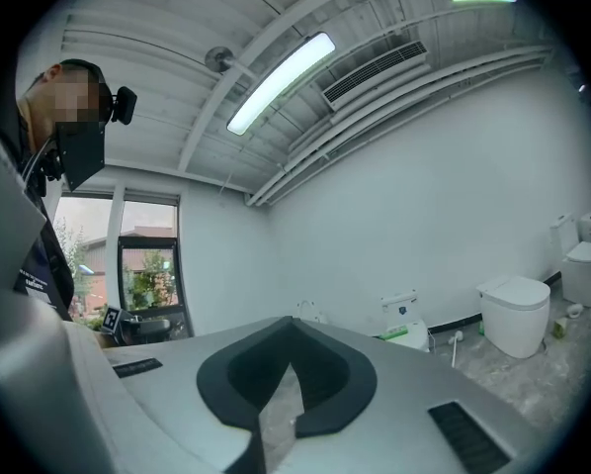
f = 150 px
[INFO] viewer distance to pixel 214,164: 2.37 m
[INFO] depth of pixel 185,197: 2.20 m
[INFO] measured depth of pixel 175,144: 1.67 m
